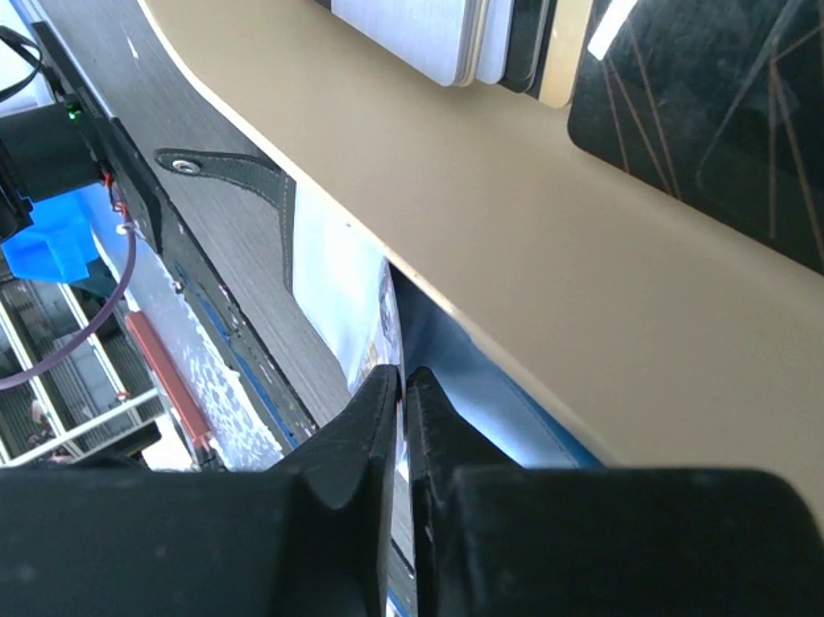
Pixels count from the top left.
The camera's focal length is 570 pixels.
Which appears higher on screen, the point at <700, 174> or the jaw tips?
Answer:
The point at <700, 174>
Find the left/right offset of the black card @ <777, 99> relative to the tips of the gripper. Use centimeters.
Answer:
Right 4.1 cm
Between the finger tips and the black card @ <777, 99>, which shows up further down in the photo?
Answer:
The finger tips
